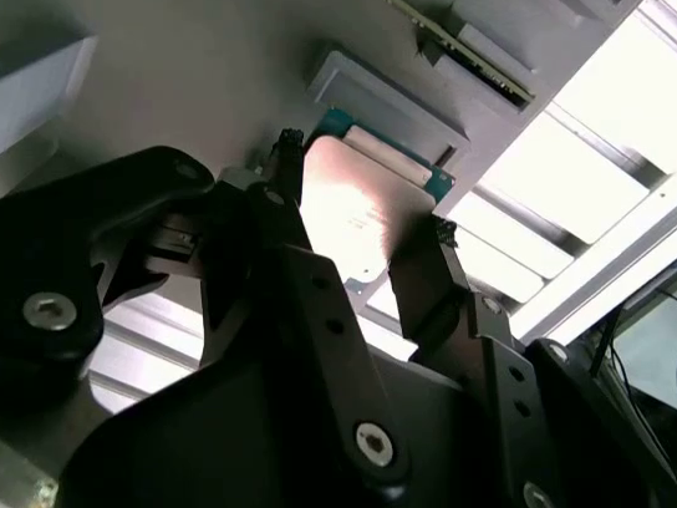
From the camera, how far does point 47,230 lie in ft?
0.246

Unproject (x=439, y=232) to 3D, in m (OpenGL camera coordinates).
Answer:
(0.030, 0.006, -0.146)

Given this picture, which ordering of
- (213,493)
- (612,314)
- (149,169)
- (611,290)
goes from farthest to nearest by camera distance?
(612,314) > (611,290) > (149,169) > (213,493)

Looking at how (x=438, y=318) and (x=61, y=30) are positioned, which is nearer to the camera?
(x=438, y=318)

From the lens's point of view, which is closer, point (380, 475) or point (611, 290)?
point (380, 475)

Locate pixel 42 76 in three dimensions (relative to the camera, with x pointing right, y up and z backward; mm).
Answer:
(-88, 53, -140)

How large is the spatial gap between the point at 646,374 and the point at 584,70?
4.565ft

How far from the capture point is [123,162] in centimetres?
9.7

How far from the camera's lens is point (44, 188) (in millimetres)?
82

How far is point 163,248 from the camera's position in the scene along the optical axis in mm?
102

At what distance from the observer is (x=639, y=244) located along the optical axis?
216 mm

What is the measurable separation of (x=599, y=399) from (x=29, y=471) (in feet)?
0.322

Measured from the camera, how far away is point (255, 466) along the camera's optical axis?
0.063 metres

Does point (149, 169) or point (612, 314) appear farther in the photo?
point (612, 314)

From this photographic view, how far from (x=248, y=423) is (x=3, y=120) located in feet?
0.387

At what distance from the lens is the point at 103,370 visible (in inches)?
10.29

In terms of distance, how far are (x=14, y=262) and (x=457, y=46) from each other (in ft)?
0.393

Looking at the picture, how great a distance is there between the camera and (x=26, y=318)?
62 millimetres

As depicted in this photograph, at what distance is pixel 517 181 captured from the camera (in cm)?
19.9

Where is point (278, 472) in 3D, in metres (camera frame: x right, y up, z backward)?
(-0.008, -0.028, -0.064)

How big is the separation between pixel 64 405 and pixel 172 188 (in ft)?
0.158

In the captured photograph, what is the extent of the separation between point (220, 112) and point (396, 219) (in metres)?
0.076

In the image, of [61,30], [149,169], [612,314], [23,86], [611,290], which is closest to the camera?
[149,169]
